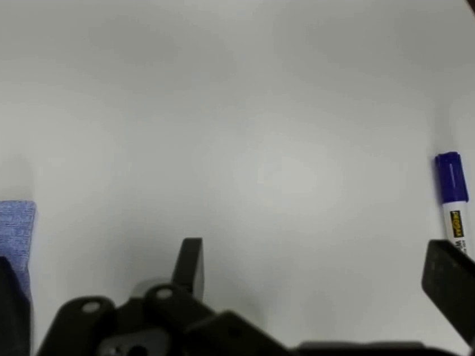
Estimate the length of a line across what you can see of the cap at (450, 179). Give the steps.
Actual size ≈ 3.7 cm
Edge pixels: (446, 153), (455, 201)
Apparent size = √((455 - 446)² + (201 - 153)²) = 49 px
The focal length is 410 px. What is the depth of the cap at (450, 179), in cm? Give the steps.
Distance = focal length × actual size / apparent size = 410 × 3.7 / 49 = 31.0 cm
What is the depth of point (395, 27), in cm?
33.6
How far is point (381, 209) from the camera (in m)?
0.315
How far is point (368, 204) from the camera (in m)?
0.316
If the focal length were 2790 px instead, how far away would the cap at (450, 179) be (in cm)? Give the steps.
Distance = focal length × actual size / apparent size = 2790 × 3.7 / 49 = 210.7 cm
